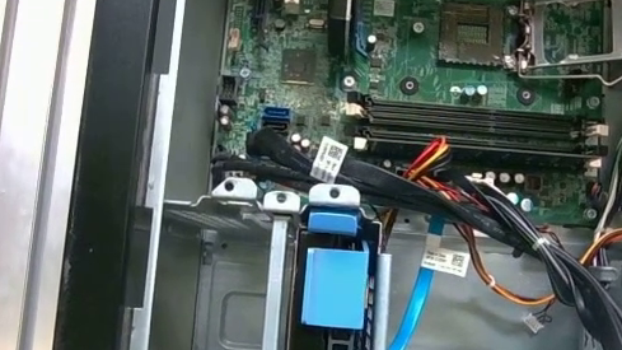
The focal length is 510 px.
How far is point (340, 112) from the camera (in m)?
0.321
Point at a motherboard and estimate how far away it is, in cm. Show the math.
Pixel: (473, 60)
Edge pixels: (226, 27), (606, 68)
Size in the image = sqrt((606 - 226)^2 + (68 - 27)^2) = 382 px
Actual size ≈ 24.0 cm
Depth = focal length * actual size / size in the image = 510 * 24.0 / 382 = 32.0 cm
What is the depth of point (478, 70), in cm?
32.5
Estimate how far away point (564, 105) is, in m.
0.323
